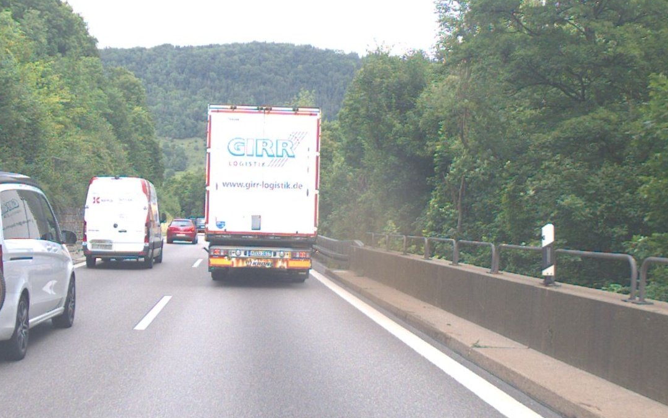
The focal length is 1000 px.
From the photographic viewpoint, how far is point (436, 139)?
45300 mm

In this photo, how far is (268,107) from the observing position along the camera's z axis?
2176 cm

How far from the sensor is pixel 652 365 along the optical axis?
8457 millimetres

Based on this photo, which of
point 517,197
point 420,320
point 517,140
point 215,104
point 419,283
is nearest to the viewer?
point 420,320

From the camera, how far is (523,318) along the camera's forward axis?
11992 mm

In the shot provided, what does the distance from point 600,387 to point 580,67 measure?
21.8 meters

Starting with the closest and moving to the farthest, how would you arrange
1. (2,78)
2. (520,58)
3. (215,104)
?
(215,104) < (520,58) < (2,78)

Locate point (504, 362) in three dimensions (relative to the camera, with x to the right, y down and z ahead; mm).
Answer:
(1740, 1501, 10367)

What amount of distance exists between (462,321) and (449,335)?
4.84ft

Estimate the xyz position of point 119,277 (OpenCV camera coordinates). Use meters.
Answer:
(-5.34, 1.62, 24.50)

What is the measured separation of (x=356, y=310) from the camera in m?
17.3

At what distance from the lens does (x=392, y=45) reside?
52.1 m

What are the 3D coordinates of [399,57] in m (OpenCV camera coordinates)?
(3.29, -7.27, 50.82)

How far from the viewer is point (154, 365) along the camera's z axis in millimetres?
10408

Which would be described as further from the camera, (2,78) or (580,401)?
(2,78)

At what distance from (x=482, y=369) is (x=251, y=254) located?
39.3ft

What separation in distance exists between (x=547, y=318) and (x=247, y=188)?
37.4 ft

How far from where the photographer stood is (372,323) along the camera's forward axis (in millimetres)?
15127

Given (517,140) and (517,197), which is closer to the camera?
(517,197)

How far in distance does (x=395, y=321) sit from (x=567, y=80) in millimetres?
14727

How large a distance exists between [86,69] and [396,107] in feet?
55.0

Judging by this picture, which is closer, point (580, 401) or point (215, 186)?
point (580, 401)

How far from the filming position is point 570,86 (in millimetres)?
31576
